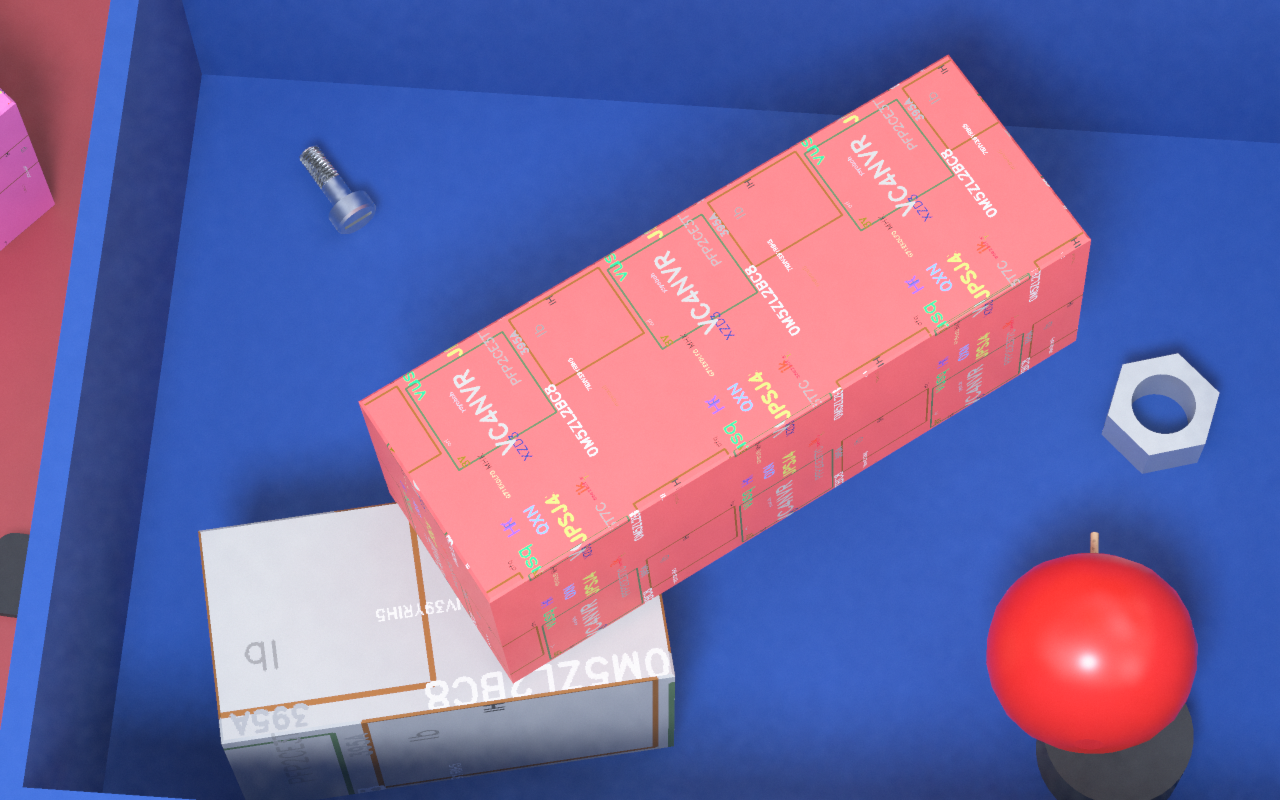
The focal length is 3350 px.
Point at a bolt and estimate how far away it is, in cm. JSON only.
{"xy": [338, 193], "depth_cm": 110.9}
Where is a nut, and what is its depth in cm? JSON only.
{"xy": [1174, 386], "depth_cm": 108.4}
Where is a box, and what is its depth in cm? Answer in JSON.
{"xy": [400, 667], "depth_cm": 98.2}
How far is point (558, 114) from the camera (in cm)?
113.3
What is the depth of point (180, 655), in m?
1.061
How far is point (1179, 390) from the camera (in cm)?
108.4
